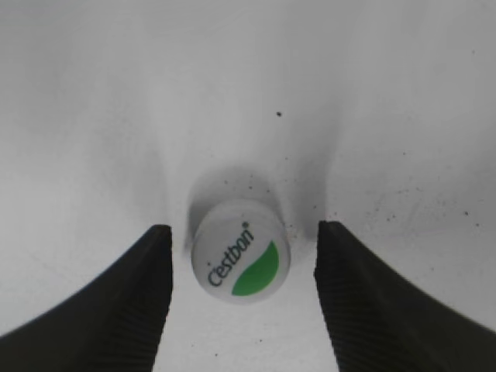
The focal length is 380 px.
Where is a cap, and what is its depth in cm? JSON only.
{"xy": [242, 261], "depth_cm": 11.2}
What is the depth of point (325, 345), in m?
0.130
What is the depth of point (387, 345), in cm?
6.9
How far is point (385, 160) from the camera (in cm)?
11.3
